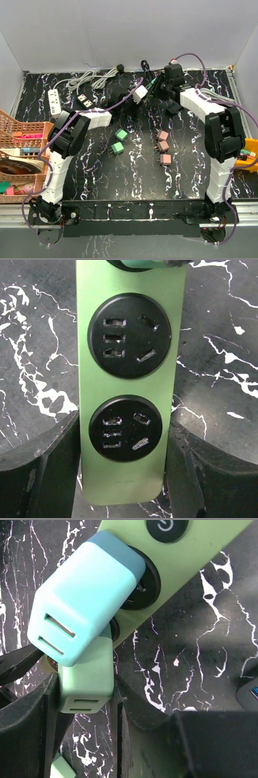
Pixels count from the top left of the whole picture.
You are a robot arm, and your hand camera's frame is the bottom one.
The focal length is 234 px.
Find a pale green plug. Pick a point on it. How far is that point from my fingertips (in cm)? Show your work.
Where the fingertips would meet: at (85, 679), depth: about 14.9 cm
Pale green plug: at (87, 676), depth: about 12.0 cm
Forward = object depth - fingertip depth = 12.0 - 14.9 = -2.9 cm
Right of the fingertips: about 0.3 cm
Down from the fingertips: about -0.5 cm
Straight-line distance = sqrt(forward^2 + right^2 + down^2) = sqrt((-2.9)^2 + 0.3^2 + (-0.5)^2) = 3.0 cm
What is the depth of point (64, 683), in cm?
12.0
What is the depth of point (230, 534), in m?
0.090
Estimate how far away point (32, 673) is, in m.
0.334
